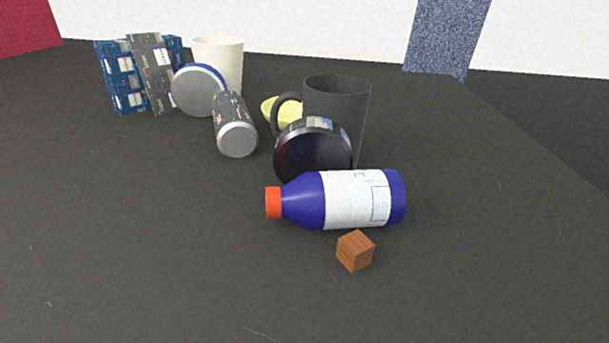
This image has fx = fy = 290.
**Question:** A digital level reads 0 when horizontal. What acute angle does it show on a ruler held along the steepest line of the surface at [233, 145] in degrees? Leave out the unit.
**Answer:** 90

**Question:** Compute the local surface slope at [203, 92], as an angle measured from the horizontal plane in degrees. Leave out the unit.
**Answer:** 90

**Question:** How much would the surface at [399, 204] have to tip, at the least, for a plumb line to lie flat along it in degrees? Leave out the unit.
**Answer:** 24

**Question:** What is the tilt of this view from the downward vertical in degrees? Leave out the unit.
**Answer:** 57

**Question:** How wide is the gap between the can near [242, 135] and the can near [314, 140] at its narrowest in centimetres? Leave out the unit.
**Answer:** 6

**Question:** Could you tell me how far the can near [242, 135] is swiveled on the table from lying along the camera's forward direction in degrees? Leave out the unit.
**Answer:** 20

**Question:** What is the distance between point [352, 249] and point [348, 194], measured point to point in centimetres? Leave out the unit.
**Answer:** 5

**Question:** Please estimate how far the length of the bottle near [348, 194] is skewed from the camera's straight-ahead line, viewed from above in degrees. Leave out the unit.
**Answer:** 79

